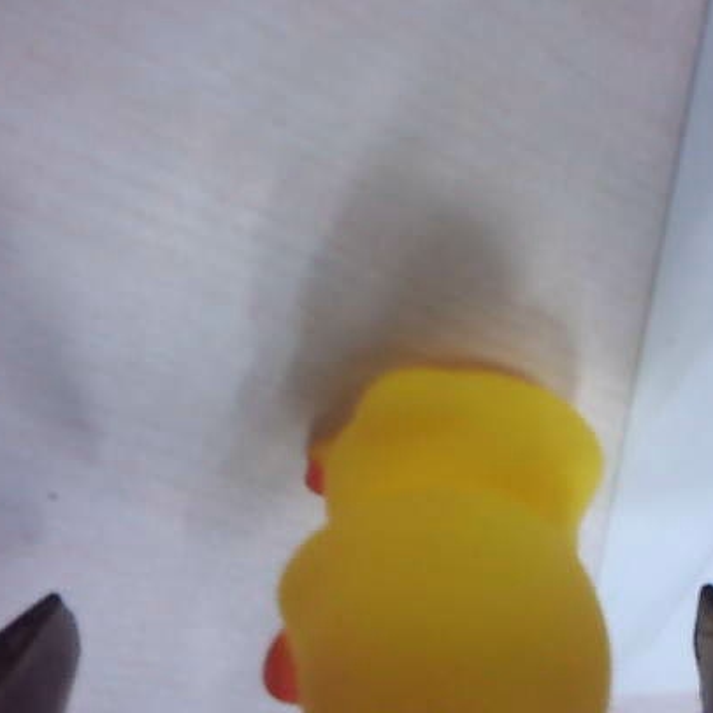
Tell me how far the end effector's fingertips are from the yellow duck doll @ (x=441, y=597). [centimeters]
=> About 1.8 cm straight-line.
